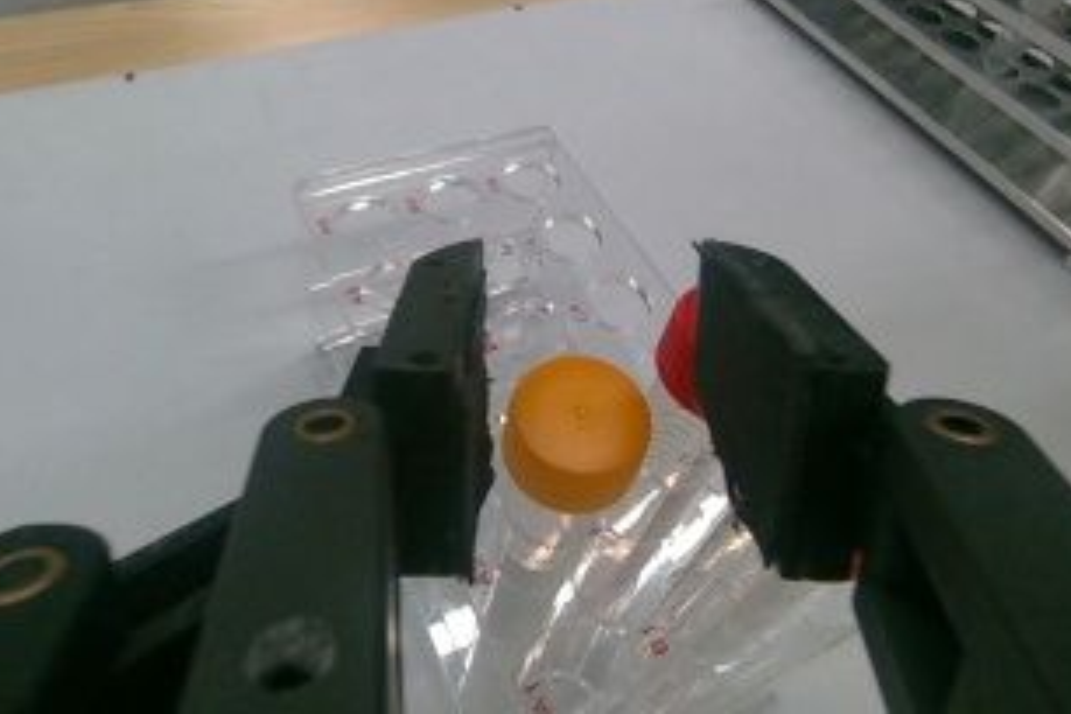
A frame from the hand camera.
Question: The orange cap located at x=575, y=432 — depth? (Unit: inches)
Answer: 4 inches.

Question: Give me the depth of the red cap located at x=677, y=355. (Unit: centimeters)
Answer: 10 centimeters.

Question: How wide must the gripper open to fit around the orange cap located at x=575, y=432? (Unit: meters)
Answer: 0.02 meters.

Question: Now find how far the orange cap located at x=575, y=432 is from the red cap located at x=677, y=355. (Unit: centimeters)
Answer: 2 centimeters.

